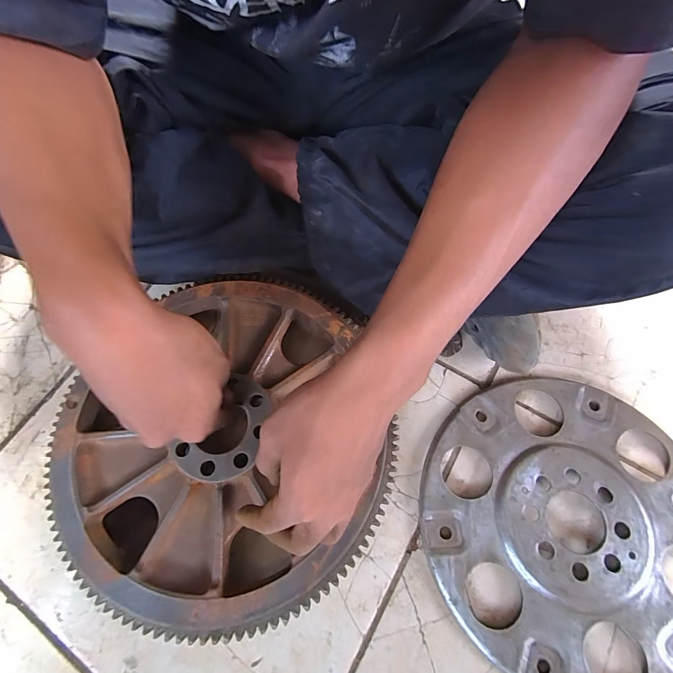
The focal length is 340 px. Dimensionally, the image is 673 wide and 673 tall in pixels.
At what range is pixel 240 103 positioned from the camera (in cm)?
37.0

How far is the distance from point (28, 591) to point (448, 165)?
19.47 inches

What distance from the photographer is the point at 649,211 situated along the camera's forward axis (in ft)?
0.726

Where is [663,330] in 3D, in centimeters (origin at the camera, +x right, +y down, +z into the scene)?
(37.3, -0.6, 39.8)

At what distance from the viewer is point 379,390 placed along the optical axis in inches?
8.16

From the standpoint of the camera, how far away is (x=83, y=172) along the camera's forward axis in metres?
0.210

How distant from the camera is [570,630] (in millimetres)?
279

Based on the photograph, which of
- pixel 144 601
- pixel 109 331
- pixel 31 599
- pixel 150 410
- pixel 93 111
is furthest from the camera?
pixel 31 599

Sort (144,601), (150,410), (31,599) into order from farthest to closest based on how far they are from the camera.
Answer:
(31,599)
(144,601)
(150,410)

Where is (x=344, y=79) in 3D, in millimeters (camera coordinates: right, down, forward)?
(9, -280, 377)

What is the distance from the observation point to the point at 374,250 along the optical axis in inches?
12.92

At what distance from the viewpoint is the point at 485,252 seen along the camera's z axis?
8.07 inches

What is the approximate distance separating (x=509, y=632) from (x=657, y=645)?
11.5cm

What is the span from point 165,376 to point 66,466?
186 millimetres

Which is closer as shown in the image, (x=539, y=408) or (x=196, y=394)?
(x=196, y=394)

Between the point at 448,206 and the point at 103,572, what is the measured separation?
1.225ft

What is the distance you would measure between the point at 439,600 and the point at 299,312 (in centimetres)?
29.3

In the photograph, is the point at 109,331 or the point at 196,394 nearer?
the point at 109,331

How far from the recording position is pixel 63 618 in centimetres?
29.1

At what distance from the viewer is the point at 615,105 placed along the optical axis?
0.203 m

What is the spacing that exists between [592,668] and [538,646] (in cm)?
4.3

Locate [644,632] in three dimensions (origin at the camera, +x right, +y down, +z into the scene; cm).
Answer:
(25.0, 24.1, 27.9)

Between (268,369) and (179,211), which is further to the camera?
(268,369)
